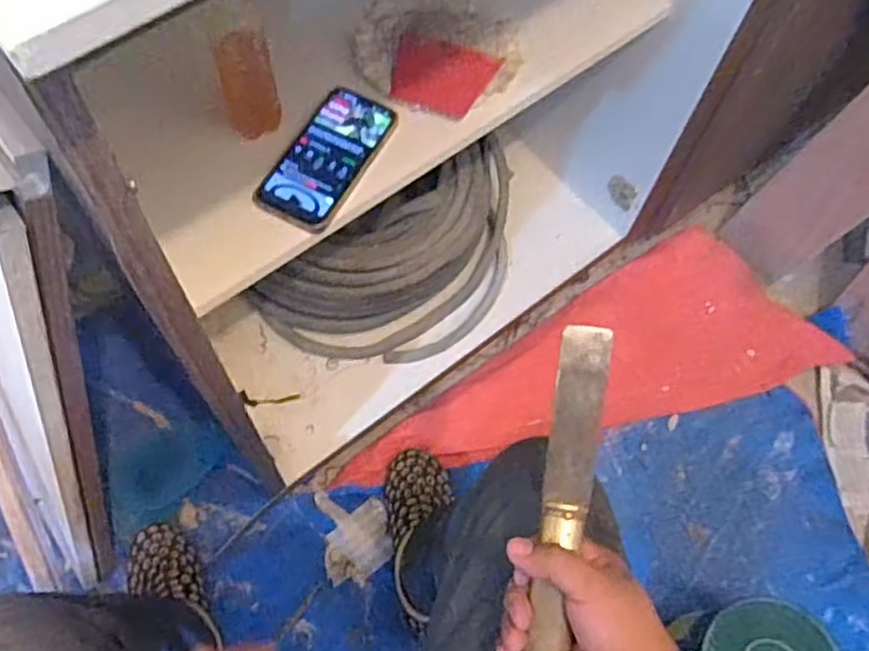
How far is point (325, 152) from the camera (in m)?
0.72
